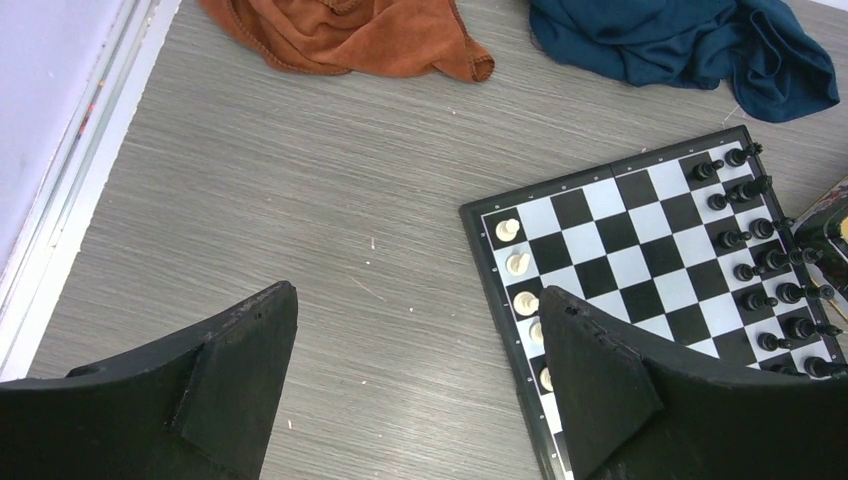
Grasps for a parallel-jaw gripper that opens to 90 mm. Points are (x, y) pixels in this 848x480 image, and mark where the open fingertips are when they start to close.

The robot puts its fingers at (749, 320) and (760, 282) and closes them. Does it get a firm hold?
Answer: Yes

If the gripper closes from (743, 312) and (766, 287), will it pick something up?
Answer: Yes

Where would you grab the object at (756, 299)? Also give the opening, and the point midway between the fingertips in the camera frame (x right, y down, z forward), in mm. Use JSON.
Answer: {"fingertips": [[752, 284], [757, 318]], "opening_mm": 29, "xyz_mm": [287, 51, 371]}

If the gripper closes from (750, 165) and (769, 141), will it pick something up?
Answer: No

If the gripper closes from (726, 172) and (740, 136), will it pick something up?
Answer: Yes

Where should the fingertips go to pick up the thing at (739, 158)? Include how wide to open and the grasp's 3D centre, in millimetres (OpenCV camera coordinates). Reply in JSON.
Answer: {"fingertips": [[725, 146], [748, 167]], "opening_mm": 28, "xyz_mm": [285, -78, 389]}

